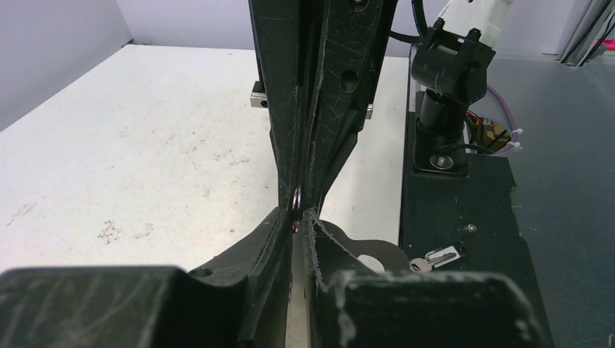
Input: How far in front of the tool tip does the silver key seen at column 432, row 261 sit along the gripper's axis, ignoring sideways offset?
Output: 0.061 m
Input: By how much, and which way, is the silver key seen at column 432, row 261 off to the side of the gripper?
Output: 0.138 m right
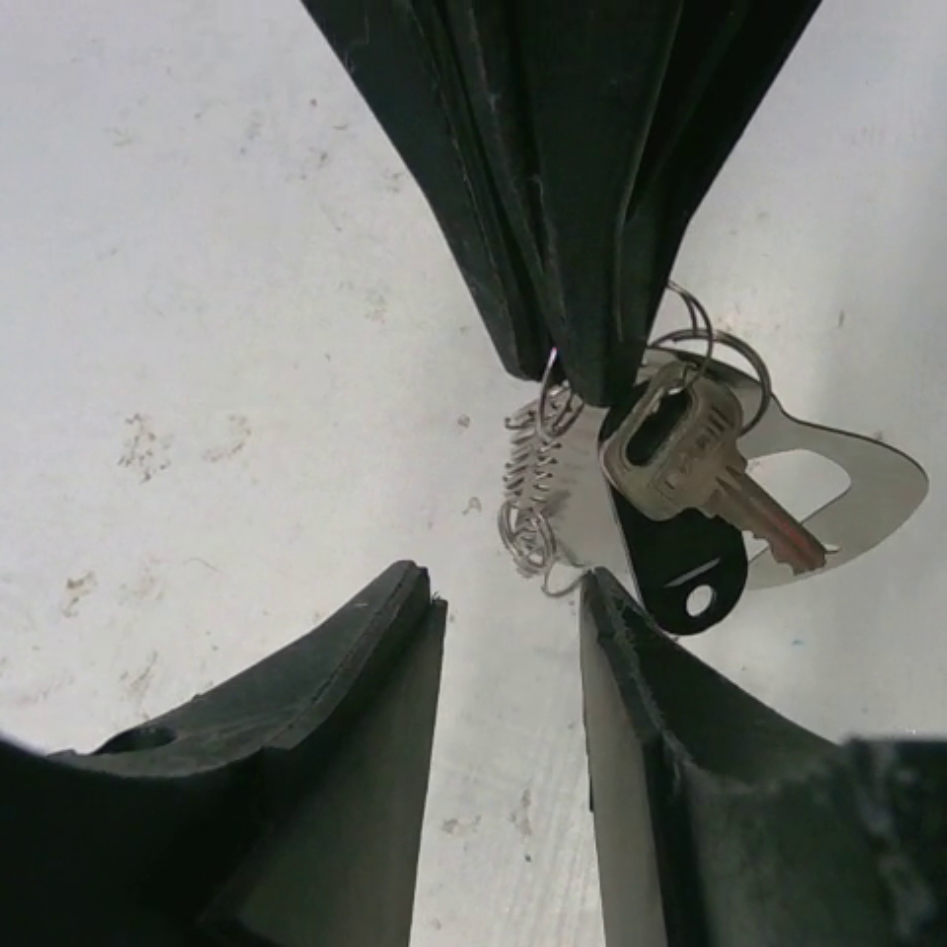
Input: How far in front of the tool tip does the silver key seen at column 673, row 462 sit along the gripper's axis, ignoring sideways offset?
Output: 0.008 m
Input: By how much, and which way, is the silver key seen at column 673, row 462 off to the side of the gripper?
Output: 0.028 m right
